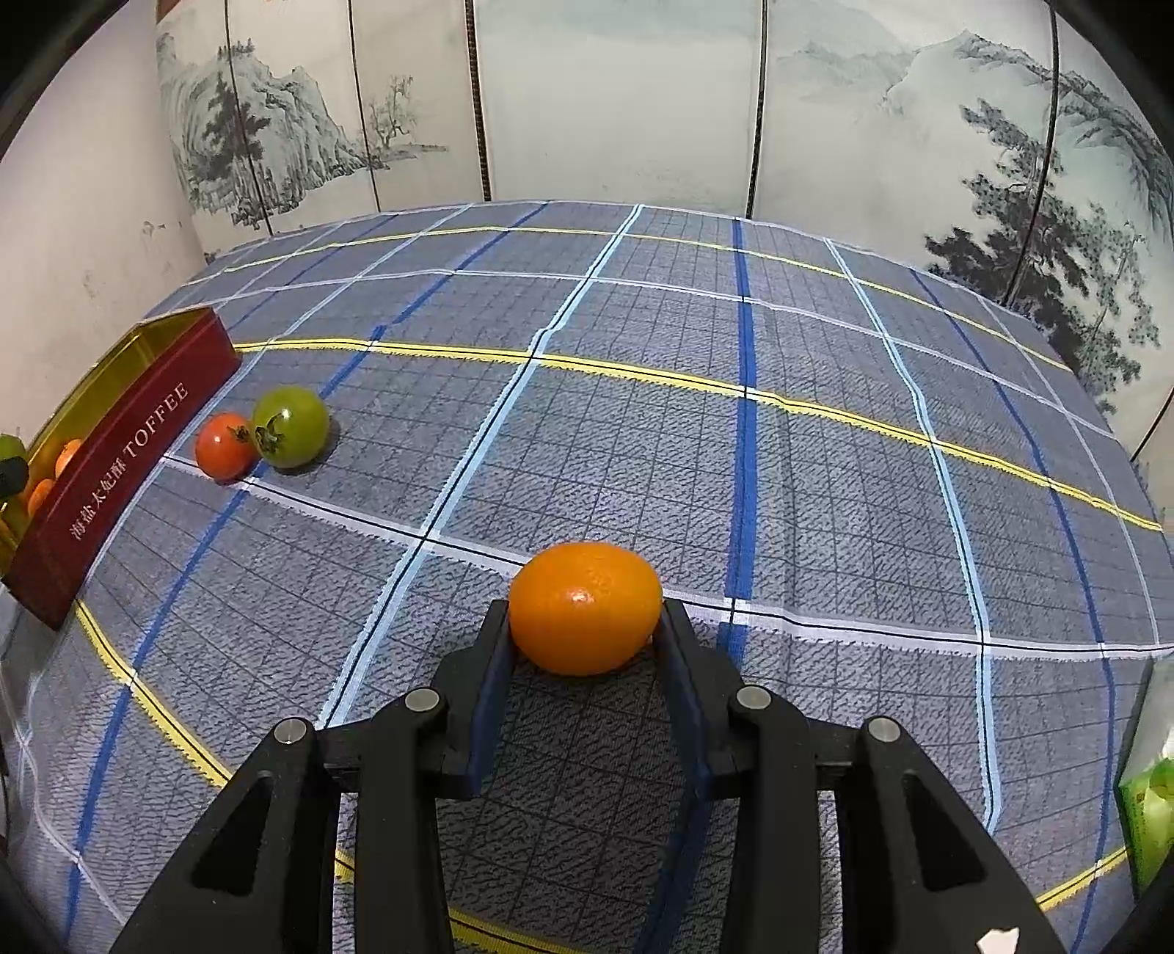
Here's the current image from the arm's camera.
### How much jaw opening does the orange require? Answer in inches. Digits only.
1.4

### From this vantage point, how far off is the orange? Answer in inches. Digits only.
3.9

